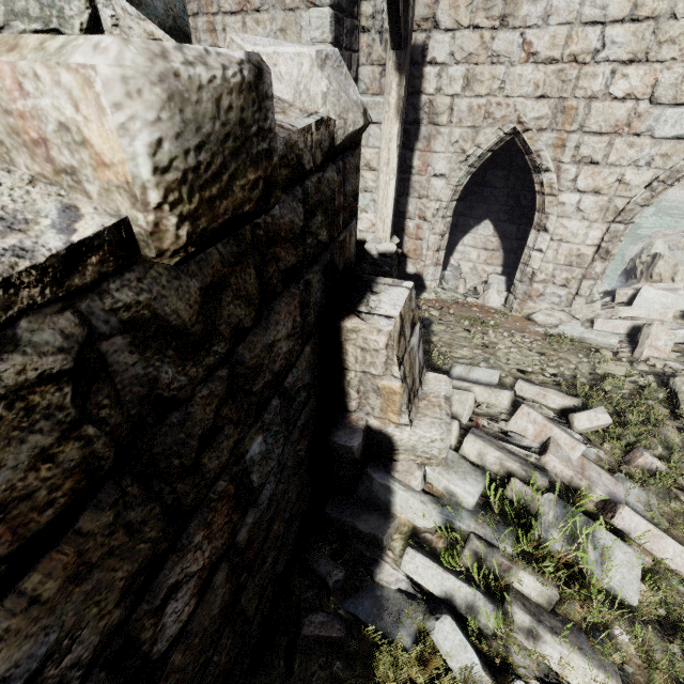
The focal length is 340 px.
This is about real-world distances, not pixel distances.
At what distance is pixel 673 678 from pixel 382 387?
2569 mm

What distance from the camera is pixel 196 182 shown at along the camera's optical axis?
33.4 inches

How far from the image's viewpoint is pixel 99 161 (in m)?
0.72

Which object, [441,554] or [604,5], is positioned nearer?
[441,554]

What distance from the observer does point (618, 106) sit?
4.93 m

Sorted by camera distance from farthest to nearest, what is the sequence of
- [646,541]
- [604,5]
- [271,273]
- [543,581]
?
[604,5] → [646,541] → [543,581] → [271,273]

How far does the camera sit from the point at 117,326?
31.8 inches

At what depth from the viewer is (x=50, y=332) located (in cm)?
67

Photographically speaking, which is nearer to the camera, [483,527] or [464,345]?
[483,527]

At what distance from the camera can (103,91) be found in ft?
2.08

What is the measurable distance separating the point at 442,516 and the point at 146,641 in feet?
7.28

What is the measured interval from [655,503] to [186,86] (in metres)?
4.42

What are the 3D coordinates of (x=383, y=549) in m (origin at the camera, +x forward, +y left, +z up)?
(2.76, -0.33, -1.68)

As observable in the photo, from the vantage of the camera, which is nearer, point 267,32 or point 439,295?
point 267,32

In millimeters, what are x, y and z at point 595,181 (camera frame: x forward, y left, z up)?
(5477, -4065, 2576)

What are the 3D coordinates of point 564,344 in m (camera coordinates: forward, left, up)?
(5.57, -3.63, -0.04)

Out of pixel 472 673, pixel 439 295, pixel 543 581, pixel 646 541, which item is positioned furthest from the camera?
pixel 439 295

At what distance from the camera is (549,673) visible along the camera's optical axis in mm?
2188

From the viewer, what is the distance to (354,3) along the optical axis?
17.8 feet

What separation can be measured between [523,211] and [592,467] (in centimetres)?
772

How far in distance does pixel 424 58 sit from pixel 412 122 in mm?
894

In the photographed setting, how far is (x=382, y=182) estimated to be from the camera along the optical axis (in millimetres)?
5637

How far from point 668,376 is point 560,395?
6.46ft
